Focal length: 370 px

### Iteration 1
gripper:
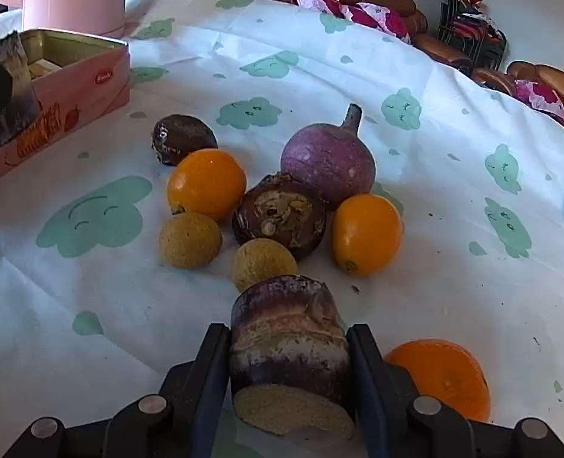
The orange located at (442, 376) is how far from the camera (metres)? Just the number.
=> 0.11
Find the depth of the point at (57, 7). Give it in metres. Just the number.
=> 0.31
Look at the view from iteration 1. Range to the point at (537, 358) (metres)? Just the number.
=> 0.16
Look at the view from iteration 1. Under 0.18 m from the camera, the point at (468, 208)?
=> no

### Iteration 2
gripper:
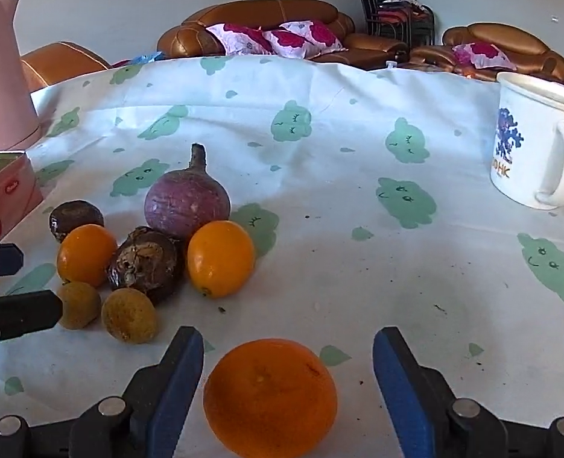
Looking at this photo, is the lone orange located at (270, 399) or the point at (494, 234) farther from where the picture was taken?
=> point at (494, 234)
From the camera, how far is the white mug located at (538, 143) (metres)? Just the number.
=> 0.23
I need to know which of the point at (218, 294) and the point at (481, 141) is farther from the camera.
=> point at (481, 141)
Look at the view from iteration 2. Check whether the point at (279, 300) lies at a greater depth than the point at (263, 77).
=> no
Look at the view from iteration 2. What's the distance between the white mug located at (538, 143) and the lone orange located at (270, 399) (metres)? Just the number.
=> 0.26
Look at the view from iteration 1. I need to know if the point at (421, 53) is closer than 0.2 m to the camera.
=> no
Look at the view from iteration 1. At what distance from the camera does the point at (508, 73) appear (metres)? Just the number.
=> 2.99
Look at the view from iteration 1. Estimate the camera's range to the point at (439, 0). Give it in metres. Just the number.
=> 3.44
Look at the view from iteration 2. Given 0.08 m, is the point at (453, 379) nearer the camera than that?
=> no
